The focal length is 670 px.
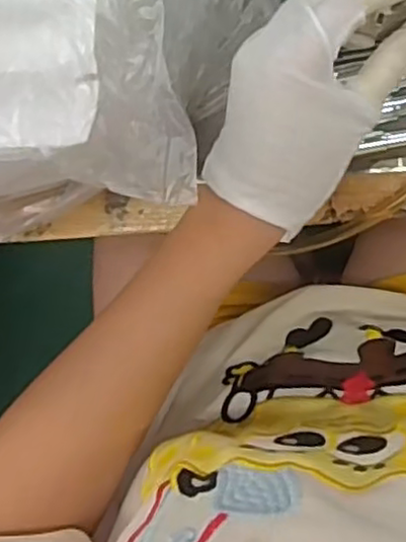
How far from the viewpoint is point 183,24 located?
1.102 feet

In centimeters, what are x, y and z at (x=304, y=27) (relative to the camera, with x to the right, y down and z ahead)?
(4.5, -11.0, 28.6)

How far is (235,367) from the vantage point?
0.49 meters

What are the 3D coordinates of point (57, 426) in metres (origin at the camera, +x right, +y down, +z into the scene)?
(-0.071, 0.074, 0.380)

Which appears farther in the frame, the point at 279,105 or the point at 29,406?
the point at 29,406

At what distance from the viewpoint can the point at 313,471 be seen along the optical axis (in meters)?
0.31

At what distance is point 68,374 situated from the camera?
1.270 feet

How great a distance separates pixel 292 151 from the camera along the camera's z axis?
1.003ft

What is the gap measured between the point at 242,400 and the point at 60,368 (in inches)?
4.60

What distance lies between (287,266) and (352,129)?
12.99 inches

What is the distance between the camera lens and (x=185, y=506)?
30.7 cm

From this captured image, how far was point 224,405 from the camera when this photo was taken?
44.7 cm

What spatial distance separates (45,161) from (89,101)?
0.03 m

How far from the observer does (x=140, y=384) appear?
376 millimetres

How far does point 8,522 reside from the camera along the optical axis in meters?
0.38

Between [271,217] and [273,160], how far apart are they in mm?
31

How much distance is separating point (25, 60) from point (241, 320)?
0.29 m

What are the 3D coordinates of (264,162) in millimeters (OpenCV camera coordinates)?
(29, -51, 308)

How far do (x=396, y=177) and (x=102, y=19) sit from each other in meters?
0.21
